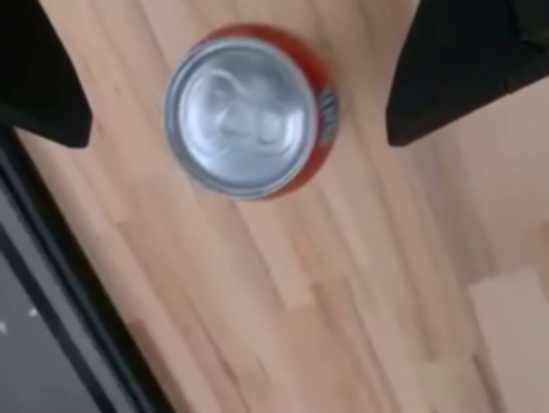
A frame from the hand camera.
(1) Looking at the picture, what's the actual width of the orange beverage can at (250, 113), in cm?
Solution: 6.0 cm
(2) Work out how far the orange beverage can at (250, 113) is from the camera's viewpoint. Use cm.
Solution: 14.2 cm
